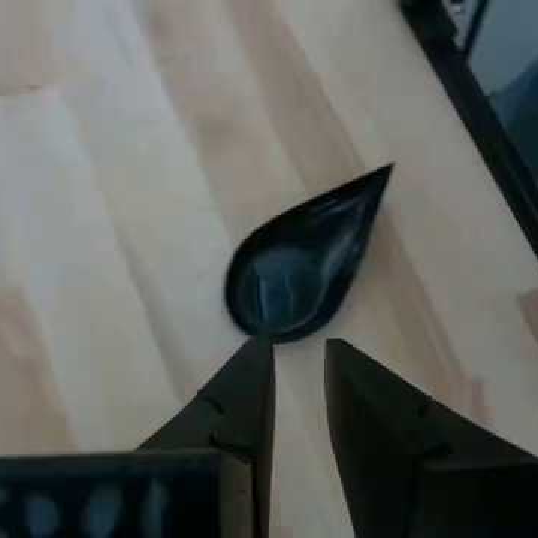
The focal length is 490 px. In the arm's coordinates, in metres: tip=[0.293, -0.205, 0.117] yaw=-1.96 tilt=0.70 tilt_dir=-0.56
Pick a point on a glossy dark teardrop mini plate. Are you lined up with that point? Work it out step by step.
Glossy dark teardrop mini plate: at (295, 262)
Spot straight below the gripper: (250, 399)
Offset right in the picture ~ 0.017 m
Offset up in the picture ~ 0.057 m
Picture right, in the arm's axes = (cos(yaw), sin(yaw)) = (cos(-1.96), sin(-1.96)) = (-0.379, -0.925)
Picture up, in the arm's axes = (-sin(yaw), cos(yaw)) = (0.925, -0.379)
Move = offset right * picture right + offset up * picture up = 0.017 * (-0.379, -0.925) + 0.057 * (0.925, -0.379) = (0.046, -0.037) m
New position = tip + move = (0.293, -0.205) + (0.046, -0.037) = (0.339, -0.242) m
Distance to move = sqrt(0.046**2 + (-0.037)**2) = 0.059 m
Lined up (within 0.02 m)? 0.059 >= 0.02, so no
